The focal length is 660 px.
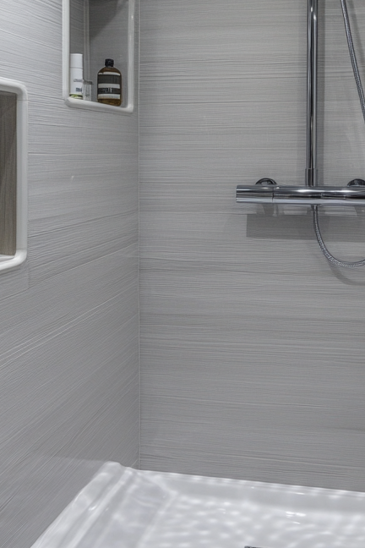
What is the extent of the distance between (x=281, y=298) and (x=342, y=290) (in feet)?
0.65

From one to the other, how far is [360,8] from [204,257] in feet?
3.12

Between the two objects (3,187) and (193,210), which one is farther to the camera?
(193,210)

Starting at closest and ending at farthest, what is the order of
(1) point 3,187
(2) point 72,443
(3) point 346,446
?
(1) point 3,187
(2) point 72,443
(3) point 346,446

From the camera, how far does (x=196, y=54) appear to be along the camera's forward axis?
210 centimetres

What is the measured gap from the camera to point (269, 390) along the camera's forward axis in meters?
2.21

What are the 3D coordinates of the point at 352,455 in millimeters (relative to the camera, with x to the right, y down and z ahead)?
(547, 569, 2171)

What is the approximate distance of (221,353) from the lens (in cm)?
224

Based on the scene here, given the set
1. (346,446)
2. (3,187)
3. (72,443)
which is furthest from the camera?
(346,446)

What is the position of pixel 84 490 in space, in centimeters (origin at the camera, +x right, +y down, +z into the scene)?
(-26, 57, 193)

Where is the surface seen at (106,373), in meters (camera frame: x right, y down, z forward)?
(-0.22, 0.28, 2.05)

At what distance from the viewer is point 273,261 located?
2143 millimetres

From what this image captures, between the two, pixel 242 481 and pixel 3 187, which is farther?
pixel 242 481

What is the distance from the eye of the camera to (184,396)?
7.54ft

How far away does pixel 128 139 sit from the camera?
2.11m

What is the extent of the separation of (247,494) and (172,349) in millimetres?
501

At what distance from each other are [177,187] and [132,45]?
49 cm

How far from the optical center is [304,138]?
6.73 feet

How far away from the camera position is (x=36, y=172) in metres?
1.55

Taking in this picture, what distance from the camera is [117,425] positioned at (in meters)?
2.17

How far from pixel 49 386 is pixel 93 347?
27 centimetres

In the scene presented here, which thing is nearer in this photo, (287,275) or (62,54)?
(62,54)

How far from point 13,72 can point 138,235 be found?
0.92 m
